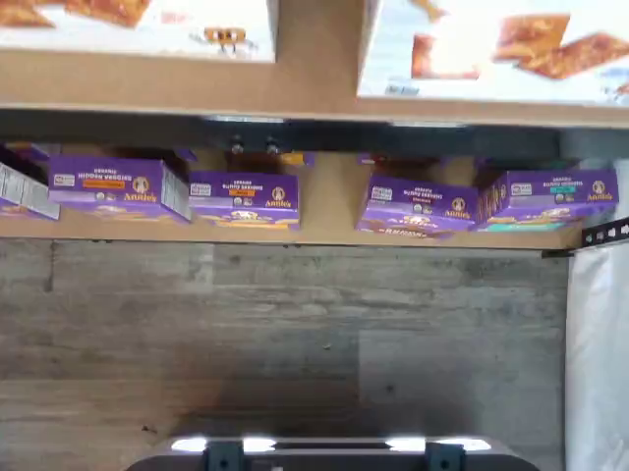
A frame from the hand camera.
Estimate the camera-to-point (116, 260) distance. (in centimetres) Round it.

99 cm

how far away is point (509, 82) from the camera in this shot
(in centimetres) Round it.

26 cm

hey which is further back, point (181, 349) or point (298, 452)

point (181, 349)

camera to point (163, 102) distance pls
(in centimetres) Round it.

29 cm

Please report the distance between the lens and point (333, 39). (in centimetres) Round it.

29 cm

